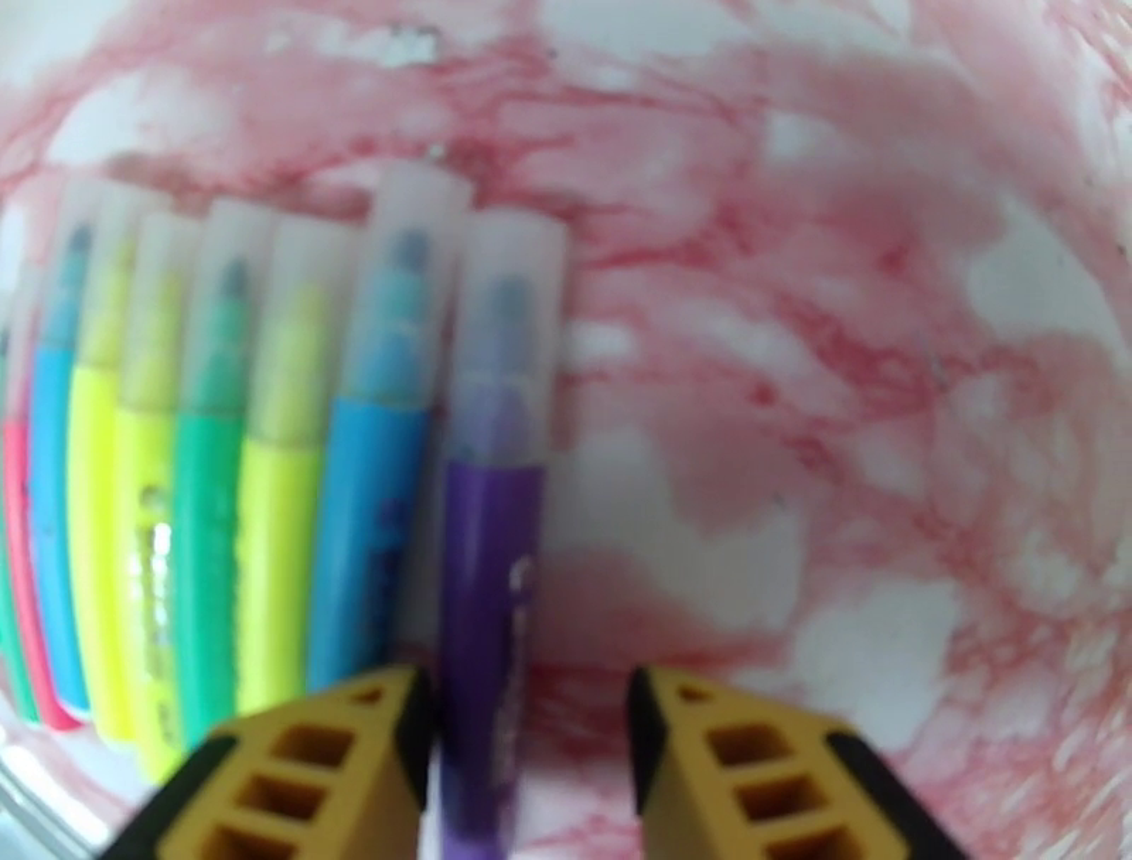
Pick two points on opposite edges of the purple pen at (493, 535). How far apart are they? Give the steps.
Physical size ≈ 1.5 cm
Endpoints: (441, 531), (539, 539)
Size in the image = √((539 - 441)² + (539 - 531)²) = 98 px
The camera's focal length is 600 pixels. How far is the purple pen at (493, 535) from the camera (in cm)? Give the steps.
Distance = focal length · physical size / size in the image = 600 · 1.5 / 98 = 9.2 cm
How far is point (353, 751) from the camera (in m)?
0.06
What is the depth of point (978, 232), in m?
0.08
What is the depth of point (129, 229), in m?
0.10
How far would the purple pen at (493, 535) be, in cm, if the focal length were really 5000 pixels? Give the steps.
Distance = focal length · physical size / size in the image = 5000 · 1.5 / 98 = 76.5 cm
